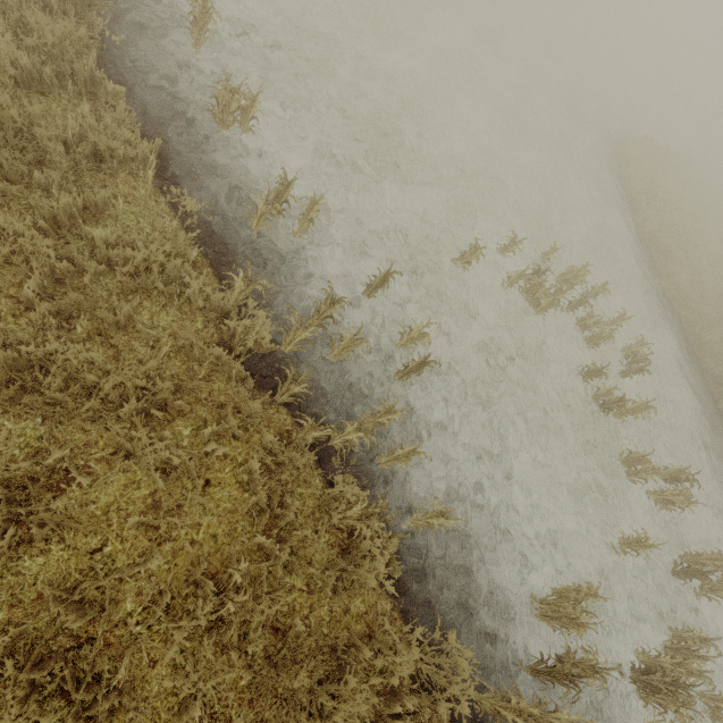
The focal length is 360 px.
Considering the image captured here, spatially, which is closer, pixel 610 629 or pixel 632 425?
pixel 610 629

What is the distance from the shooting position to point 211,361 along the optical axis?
375 centimetres

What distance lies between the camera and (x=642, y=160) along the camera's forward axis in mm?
17035

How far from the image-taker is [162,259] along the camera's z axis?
349 cm

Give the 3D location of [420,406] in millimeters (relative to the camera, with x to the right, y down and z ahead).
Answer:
(844, 648, 5198)

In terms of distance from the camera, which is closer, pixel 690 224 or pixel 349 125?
pixel 349 125

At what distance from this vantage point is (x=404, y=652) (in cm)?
314

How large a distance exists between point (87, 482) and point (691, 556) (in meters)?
9.56

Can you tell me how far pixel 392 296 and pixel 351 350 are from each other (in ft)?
6.12

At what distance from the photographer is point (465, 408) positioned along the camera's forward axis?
226 inches

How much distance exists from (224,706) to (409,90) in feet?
39.4

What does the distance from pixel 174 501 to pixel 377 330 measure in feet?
10.9

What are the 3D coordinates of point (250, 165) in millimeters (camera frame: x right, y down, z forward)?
(-1627, -2873, 5305)

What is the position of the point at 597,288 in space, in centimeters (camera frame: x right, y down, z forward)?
(593, -183, 913)

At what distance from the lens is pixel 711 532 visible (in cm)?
798

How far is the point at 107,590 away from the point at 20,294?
2.59m

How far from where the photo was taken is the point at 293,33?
751 cm

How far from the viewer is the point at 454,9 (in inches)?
561

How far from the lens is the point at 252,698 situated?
2.93m

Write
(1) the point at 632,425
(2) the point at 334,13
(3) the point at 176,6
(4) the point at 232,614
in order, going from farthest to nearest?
(2) the point at 334,13, (1) the point at 632,425, (3) the point at 176,6, (4) the point at 232,614

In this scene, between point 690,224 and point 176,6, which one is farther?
point 690,224

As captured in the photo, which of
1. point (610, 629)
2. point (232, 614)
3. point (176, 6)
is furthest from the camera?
point (176, 6)

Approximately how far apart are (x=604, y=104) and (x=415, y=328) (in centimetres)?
2506
